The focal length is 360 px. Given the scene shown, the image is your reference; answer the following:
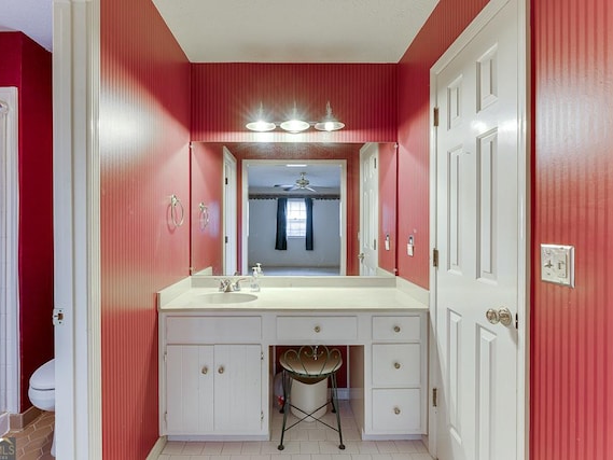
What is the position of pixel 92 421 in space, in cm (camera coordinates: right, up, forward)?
(-80, -71, 130)

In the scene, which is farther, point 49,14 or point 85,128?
point 49,14

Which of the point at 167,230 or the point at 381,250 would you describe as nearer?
the point at 167,230

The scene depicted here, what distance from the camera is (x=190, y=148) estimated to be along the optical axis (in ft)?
7.99

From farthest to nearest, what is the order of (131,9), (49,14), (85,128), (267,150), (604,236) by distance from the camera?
(267,150) → (49,14) → (131,9) → (85,128) → (604,236)

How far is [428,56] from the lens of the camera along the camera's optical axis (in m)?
1.99

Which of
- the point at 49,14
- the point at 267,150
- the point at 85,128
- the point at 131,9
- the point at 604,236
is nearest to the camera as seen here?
the point at 604,236

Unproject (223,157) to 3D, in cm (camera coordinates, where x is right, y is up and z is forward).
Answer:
(-60, 52, 257)

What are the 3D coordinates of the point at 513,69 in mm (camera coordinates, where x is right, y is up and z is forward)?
(688, 535, 1227)

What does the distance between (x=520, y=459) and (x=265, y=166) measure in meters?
2.09

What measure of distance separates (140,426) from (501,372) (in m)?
1.61

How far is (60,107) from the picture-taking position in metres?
1.26

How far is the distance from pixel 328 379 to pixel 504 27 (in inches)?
85.7

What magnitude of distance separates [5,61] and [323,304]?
2.39 meters

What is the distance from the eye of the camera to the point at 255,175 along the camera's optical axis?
2592 millimetres

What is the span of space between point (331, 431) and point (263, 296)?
90cm

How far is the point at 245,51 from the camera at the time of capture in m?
2.30

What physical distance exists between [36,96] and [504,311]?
2821 millimetres

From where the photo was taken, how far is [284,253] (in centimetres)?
257

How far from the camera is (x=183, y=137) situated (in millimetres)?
2326

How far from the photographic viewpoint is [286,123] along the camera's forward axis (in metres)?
2.44

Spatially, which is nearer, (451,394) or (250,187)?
(451,394)

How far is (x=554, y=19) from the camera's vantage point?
106 centimetres
